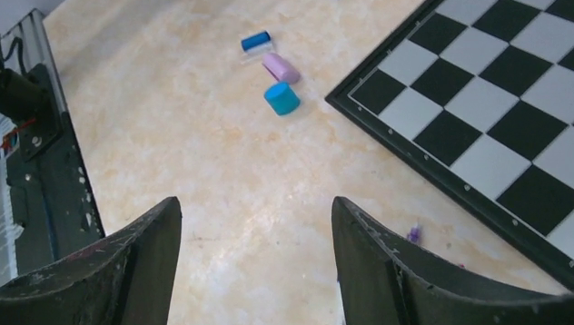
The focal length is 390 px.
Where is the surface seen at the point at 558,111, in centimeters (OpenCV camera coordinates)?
(18.3, -3.5, 27.2)

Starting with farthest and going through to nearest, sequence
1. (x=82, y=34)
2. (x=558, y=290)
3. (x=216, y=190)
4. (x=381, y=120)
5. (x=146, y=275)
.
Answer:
(x=82, y=34)
(x=216, y=190)
(x=381, y=120)
(x=558, y=290)
(x=146, y=275)

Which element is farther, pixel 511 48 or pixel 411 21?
pixel 411 21

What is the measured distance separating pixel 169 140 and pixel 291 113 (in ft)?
0.494

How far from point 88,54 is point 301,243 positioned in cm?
48.6

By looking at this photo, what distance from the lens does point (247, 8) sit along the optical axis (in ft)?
1.592

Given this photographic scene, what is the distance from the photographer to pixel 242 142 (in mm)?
398

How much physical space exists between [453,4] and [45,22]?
0.720m

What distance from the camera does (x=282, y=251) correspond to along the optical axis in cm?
33.0

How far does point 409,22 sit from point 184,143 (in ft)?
0.845

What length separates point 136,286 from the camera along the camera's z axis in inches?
3.67

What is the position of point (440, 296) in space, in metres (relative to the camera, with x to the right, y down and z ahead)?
(0.024, 0.021, 0.064)

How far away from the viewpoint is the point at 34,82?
61.5 centimetres

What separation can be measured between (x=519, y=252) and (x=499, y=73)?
0.438 ft

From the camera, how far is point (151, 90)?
1.619 ft

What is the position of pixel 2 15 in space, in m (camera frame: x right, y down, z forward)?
(-0.565, -0.291, 0.736)

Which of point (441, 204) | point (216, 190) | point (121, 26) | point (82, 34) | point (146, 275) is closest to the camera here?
point (146, 275)

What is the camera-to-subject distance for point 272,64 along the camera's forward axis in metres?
0.396

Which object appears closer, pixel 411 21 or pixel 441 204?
pixel 441 204

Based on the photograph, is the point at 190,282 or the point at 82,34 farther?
the point at 82,34

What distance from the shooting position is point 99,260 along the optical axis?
0.085 m

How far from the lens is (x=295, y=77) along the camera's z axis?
1.304ft

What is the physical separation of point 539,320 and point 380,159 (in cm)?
29.1
